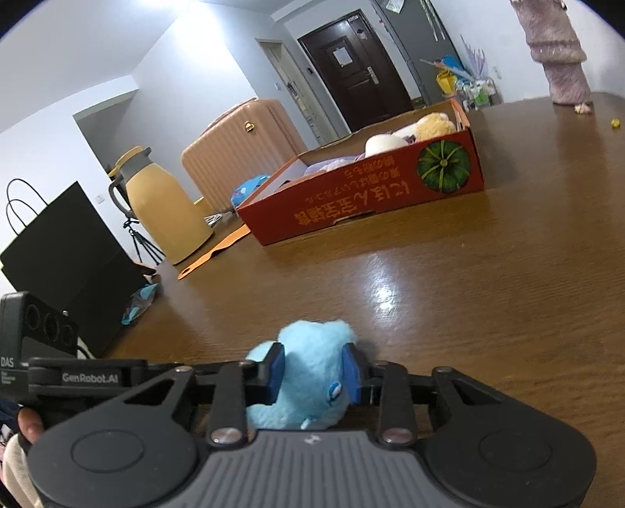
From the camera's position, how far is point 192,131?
9.376 ft

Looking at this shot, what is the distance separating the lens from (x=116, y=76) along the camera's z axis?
2275 mm

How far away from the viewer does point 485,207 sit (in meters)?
0.24

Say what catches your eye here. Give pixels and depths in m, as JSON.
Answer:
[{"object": "black paper shopping bag", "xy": [66, 254], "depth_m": 0.441}, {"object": "red cardboard box", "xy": [367, 199], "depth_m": 0.324}, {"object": "yellow thermos jug", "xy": [164, 207], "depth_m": 0.615}, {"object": "peach suitcase", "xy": [242, 149], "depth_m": 0.652}]

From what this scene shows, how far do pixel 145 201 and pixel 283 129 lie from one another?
1.253 feet

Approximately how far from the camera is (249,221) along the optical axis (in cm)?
41.4

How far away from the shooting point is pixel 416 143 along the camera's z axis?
0.25 m

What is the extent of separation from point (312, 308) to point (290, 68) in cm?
434.7

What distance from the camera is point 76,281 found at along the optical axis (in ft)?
1.50

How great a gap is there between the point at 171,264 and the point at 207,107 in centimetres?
277.4

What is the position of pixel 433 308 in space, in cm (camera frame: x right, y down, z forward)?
(8.2, 1.7, 18.7)

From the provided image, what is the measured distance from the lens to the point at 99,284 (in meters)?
0.50

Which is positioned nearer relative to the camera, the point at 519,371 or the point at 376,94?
the point at 519,371

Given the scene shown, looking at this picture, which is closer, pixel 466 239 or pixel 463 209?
pixel 466 239

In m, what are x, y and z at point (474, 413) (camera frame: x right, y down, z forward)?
(0.041, 0.033, 0.060)

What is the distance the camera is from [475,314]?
0.536 ft

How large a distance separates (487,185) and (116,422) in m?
0.35

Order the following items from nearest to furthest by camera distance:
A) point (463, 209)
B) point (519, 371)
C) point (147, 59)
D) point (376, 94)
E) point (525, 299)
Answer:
point (519, 371) → point (525, 299) → point (463, 209) → point (147, 59) → point (376, 94)
